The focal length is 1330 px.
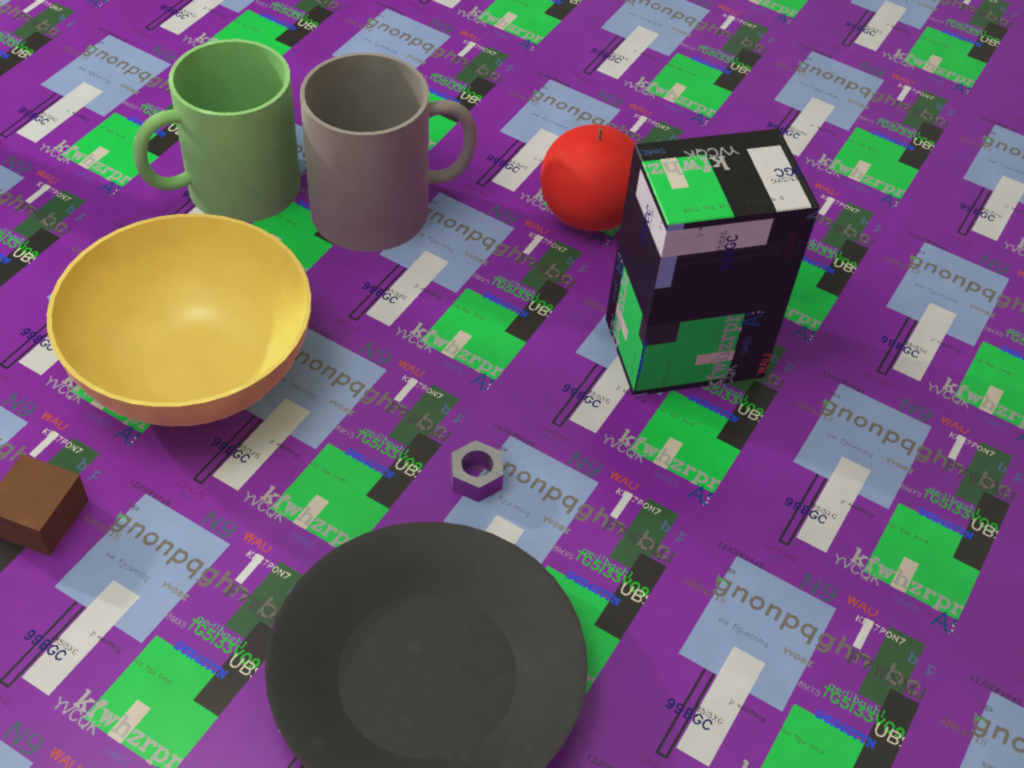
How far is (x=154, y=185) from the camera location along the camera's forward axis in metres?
0.96

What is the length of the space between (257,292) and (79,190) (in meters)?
0.19

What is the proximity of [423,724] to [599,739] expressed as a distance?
10.0 centimetres

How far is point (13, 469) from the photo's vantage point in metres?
0.81

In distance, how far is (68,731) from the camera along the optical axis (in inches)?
29.07

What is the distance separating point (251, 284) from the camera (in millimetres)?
920

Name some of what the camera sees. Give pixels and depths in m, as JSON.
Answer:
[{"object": "box", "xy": [707, 258], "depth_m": 0.811}, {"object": "nut", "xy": [477, 458], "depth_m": 0.859}]

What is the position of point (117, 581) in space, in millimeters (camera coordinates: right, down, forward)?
(-238, 119, 798)

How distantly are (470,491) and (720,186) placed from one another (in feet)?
0.81

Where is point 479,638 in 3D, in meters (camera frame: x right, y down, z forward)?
(-0.019, 0.150, 0.783)

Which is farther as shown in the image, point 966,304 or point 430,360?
point 966,304

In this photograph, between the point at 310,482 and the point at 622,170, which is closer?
the point at 310,482

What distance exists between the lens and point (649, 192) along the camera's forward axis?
0.81 metres

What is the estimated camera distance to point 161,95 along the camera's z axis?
107.7 centimetres

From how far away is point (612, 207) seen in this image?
0.96m

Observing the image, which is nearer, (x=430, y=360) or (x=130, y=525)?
(x=130, y=525)

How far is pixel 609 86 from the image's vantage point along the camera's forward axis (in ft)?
3.66

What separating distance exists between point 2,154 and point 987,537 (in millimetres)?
771
